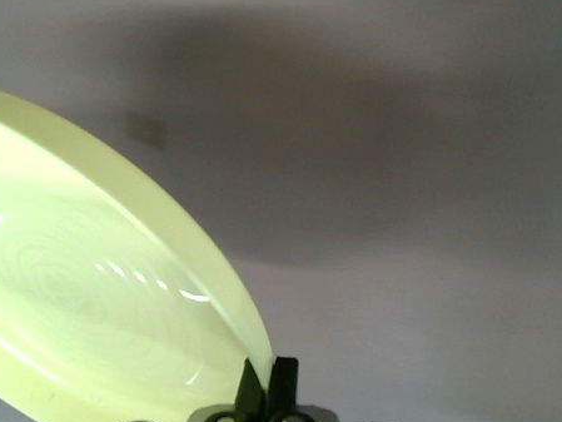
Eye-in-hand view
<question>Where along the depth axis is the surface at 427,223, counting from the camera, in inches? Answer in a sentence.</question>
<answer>From where the picture was taken, the surface at 427,223 is about 12.3 inches away.</answer>
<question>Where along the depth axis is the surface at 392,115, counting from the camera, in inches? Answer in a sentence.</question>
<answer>From where the picture was taken, the surface at 392,115 is about 10.9 inches away.</answer>
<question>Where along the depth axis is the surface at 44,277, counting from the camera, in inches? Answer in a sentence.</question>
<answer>From where the picture was taken, the surface at 44,277 is about 7.0 inches away.</answer>
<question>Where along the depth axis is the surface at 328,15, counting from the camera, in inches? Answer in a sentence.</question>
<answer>From where the picture was taken, the surface at 328,15 is about 10.1 inches away.</answer>
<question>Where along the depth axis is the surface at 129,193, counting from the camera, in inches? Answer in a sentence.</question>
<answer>From where the picture was taken, the surface at 129,193 is about 4.7 inches away.</answer>
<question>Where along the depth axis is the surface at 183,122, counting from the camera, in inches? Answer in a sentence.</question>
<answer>From where the picture was taken, the surface at 183,122 is about 12.9 inches away.</answer>
